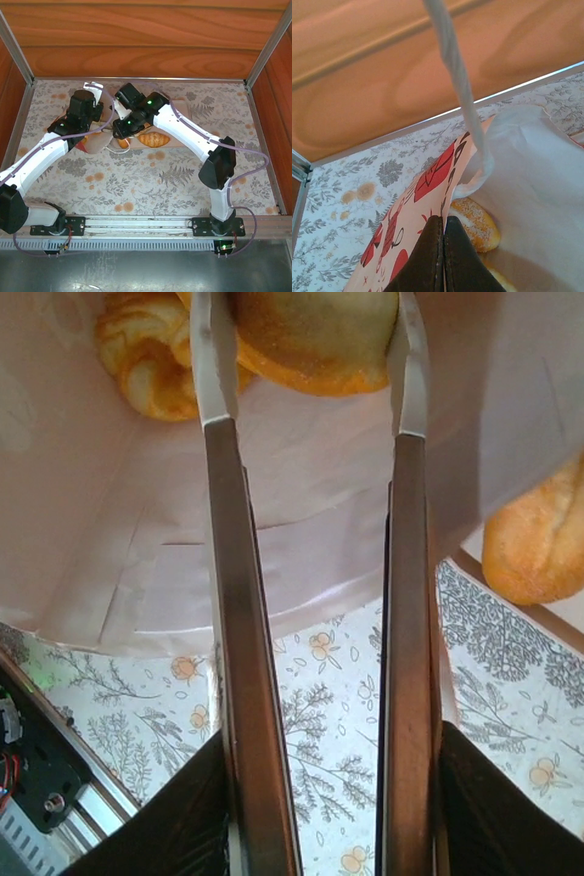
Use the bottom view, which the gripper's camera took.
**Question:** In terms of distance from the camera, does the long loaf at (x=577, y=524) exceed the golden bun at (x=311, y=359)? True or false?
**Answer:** True.

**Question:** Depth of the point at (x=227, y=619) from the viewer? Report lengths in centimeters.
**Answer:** 8.3

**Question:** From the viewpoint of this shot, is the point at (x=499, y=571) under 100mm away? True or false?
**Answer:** False.

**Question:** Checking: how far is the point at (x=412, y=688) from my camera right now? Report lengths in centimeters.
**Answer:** 7.8

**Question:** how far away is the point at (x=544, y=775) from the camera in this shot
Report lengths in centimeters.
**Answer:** 24.7

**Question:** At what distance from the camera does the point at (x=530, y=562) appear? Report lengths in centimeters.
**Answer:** 20.8

